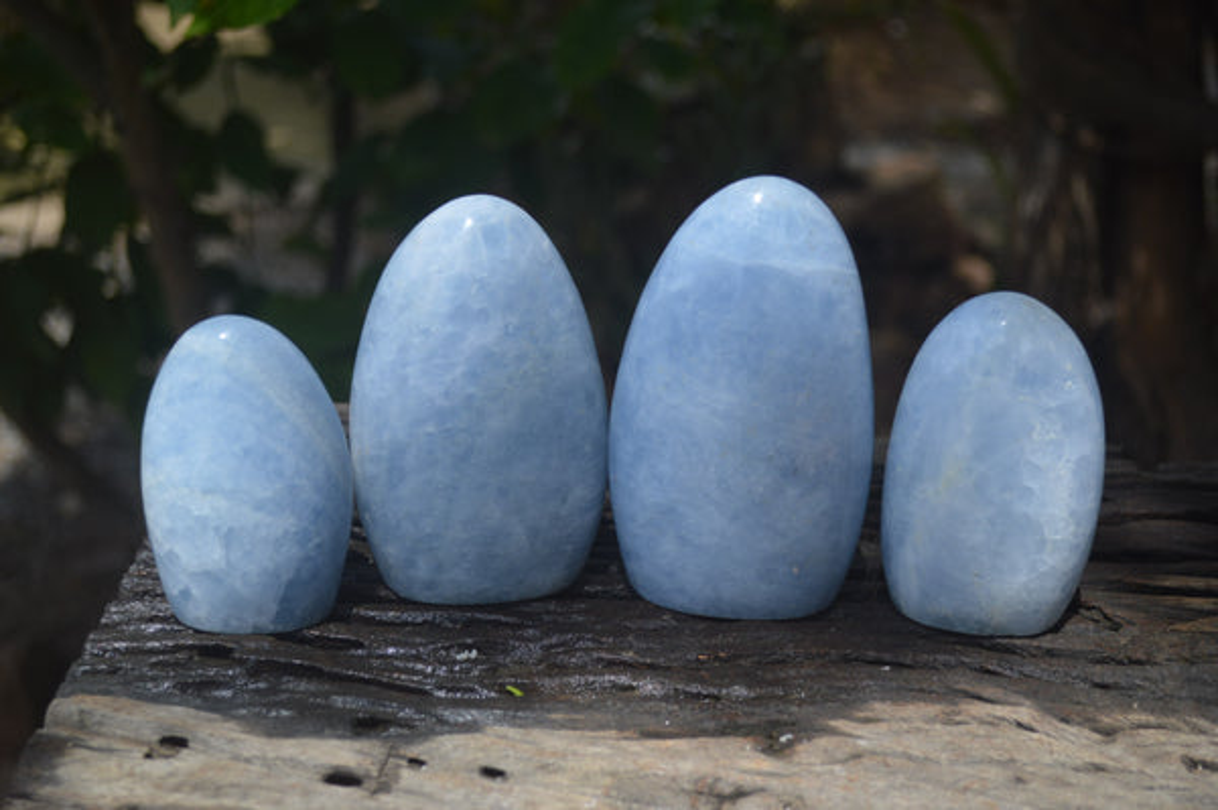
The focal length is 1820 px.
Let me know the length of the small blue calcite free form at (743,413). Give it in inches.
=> 4.7
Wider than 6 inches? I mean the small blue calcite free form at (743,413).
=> No.
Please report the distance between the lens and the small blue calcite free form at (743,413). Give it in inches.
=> 19.3
